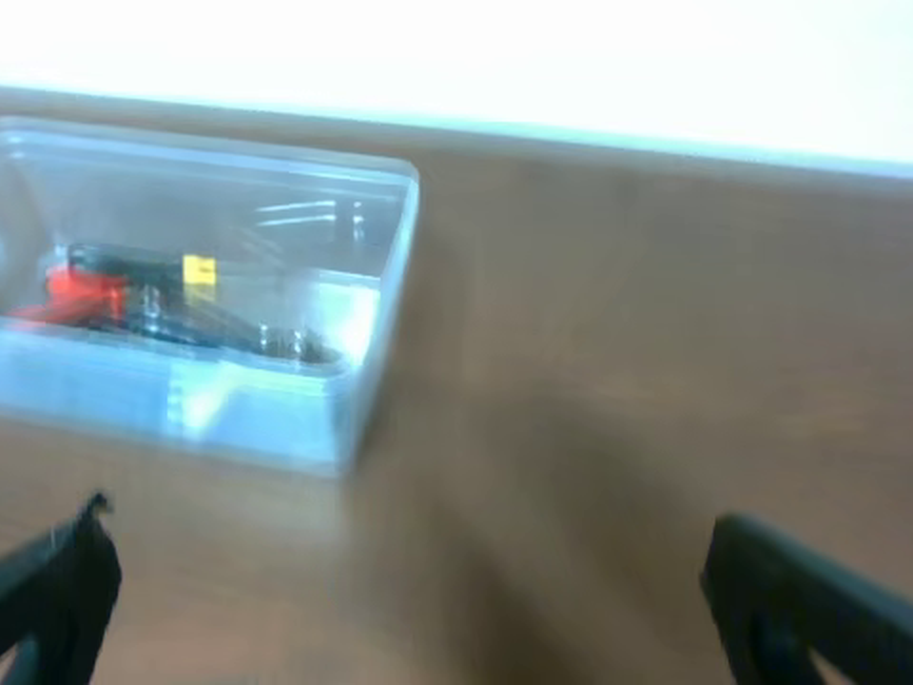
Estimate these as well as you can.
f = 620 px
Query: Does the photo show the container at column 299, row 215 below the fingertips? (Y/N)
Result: N
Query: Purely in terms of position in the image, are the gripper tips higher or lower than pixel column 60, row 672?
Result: higher
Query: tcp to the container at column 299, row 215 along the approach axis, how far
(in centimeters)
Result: ~35.2 cm
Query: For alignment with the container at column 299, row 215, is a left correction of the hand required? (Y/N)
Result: Y
